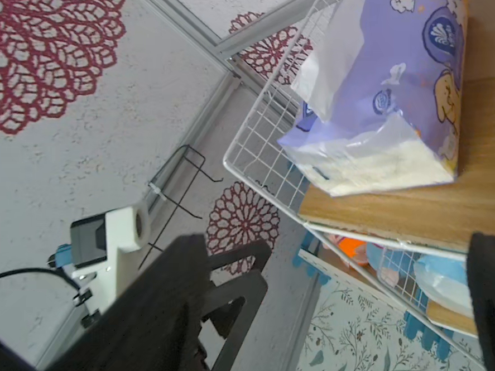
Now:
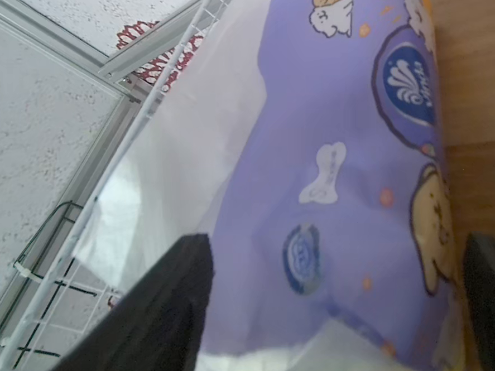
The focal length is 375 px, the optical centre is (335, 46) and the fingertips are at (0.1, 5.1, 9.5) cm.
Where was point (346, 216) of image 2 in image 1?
[403, 88]
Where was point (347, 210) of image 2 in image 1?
[404, 86]
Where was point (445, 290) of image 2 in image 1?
[448, 125]
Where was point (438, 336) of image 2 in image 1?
[443, 142]
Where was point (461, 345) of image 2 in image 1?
[455, 154]
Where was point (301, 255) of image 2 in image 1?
[381, 101]
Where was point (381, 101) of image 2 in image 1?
[426, 42]
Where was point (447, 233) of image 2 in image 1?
[453, 103]
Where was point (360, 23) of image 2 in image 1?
[419, 5]
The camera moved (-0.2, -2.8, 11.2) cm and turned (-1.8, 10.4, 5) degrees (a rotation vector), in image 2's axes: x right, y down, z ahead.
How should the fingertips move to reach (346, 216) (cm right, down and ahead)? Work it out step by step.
In image 1: (403, 88)
Lens distortion: small
With the camera's turn undone = (403, 88) rotated by (1.8, -10.4, -5) degrees = (337, 72)
Disparity in y = 72 - 216 = -144 px
Pixels from centre = 72 - 46 = 26 px
Depth = (focal length · move down - pixels from centre · move ahead) / disparity = (375 · (-2.8) - 26 · 11.2) / (-144) = (-1050 - 291.2) / (-144) = -1341.2 / (-144) = 9.3 cm
Right of the camera ≈ 0.3 cm
Down from the camera ≈ 4.0 cm
Offset = (right, down, depth) - fingertips = (0.3, 4.0, 9.3) - (0.1, 5.1, 9.5) = (0.2, -1.1, -0.2) cm
Between the fingers? maybe
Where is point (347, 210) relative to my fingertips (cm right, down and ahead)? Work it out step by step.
In image 1: (404, 86)
Lens distortion: small
With the camera's turn undone = (404, 86) rotated by (1.8, -10.4, -5) degrees = (338, 70)
Disparity in y = 70 - 210 = -140 px
Pixels from centre = 70 - 46 = 24 px
Depth = (focal length · move down - pixels from centre · move ahead) / disparity = (375 · (-2.8) - 24 · 11.2) / (-140) = (-1050 - 268.8) / (-140) = -1318.8 / (-140) = 9.4 cm
Right of the camera ≈ 0.3 cm
Down from the camera ≈ 3.9 cm
Offset = (right, down, depth) - fingertips = (0.3, 3.9, 9.4) - (0.1, 5.1, 9.5) = (0.2, -1.2, -0.1) cm
Between the fingers? maybe
